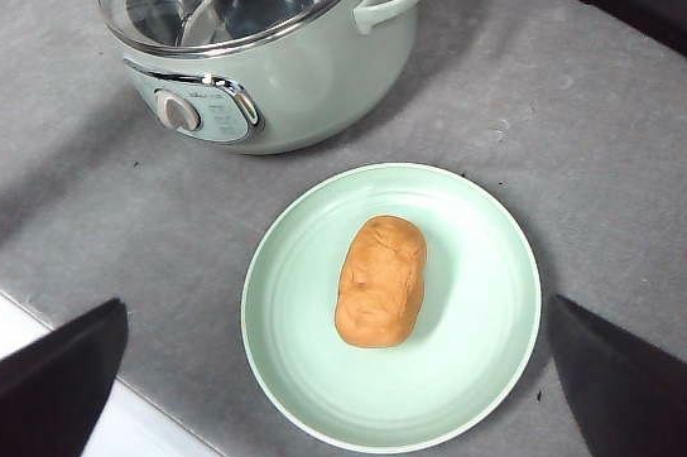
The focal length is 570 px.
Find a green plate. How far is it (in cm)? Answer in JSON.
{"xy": [411, 395], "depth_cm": 35.7}
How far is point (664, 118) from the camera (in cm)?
42.3
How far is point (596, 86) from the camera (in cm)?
45.2
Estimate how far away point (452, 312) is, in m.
0.378
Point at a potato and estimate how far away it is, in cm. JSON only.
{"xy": [380, 294], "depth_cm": 34.7}
